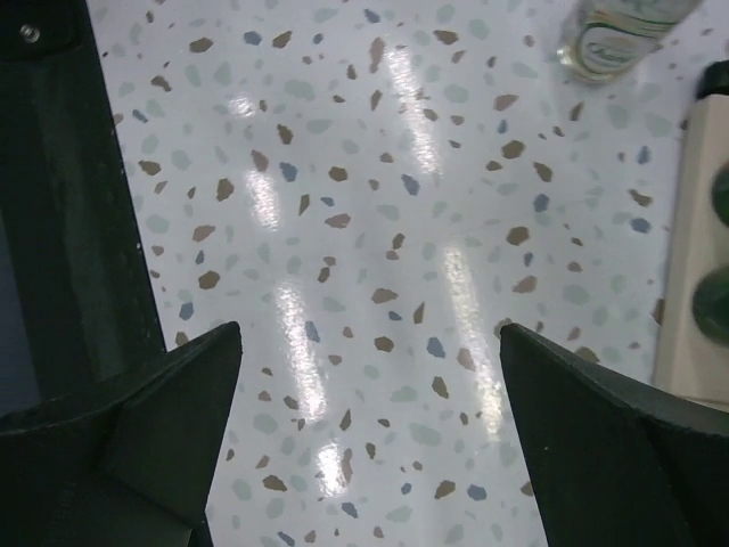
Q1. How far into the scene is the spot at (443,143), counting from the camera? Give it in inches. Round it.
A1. about 15 in

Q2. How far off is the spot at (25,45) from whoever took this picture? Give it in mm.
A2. about 381 mm

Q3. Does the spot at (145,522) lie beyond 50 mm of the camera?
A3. yes

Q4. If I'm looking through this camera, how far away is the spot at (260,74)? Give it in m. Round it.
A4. about 0.38 m

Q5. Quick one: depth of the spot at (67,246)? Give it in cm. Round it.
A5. about 38 cm

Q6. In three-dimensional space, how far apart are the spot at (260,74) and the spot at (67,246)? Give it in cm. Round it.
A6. about 22 cm

